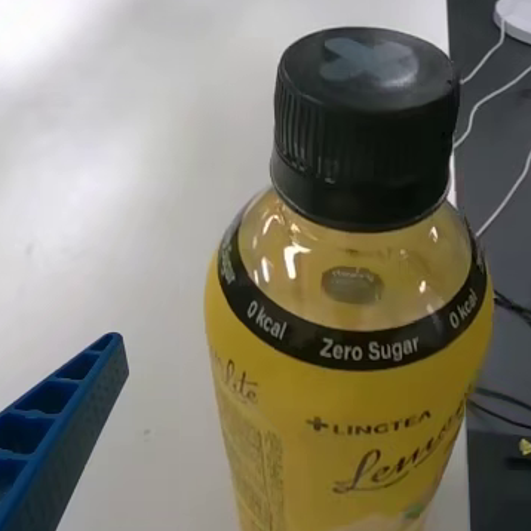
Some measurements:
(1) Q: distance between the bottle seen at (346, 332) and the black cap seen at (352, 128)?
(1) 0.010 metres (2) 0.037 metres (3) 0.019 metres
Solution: 2
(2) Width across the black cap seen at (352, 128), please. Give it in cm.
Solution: 2.8 centimetres
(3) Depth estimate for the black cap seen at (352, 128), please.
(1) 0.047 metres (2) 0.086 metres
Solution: 2
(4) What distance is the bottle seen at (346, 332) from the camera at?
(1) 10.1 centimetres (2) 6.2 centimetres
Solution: 1
